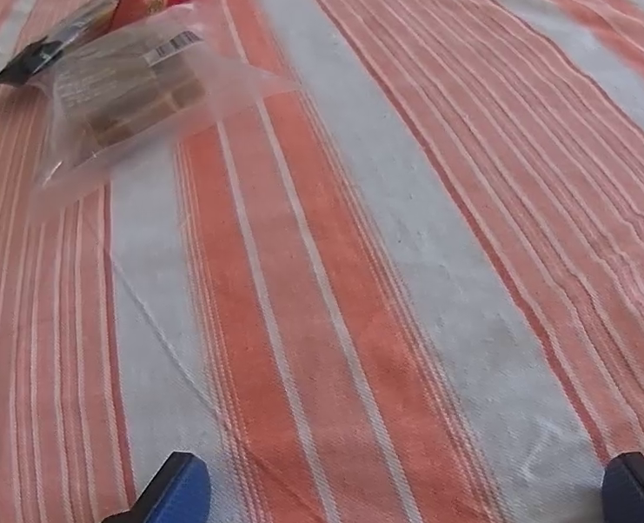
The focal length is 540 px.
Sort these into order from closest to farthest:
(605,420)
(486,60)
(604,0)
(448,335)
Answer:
1. (605,420)
2. (448,335)
3. (486,60)
4. (604,0)

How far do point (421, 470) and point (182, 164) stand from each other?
0.437 ft

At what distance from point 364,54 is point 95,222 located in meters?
0.128

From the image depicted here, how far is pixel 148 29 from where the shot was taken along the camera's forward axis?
8.73 inches

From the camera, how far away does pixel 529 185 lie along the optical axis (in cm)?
15.9

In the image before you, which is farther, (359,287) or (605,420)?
(359,287)

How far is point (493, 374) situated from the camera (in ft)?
0.401

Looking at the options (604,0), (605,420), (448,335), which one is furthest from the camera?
(604,0)

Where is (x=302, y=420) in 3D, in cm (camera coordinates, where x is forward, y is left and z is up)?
(12.3, 0.5, -3.7)

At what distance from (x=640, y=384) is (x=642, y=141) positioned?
0.326 ft

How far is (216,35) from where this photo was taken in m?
0.248

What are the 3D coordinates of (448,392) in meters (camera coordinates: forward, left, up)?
(0.121, -0.030, -0.031)

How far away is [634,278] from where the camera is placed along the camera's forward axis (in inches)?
5.19

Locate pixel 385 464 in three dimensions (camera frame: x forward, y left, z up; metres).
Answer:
(0.113, -0.014, -0.045)

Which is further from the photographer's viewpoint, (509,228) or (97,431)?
(509,228)

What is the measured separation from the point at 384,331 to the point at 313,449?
0.035 metres

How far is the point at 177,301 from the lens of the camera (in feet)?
0.493

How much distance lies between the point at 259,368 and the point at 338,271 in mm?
35

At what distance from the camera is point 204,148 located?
0.626ft

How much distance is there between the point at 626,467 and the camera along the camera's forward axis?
90 millimetres

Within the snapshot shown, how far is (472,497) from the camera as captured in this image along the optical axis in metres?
0.105

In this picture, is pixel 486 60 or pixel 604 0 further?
pixel 604 0
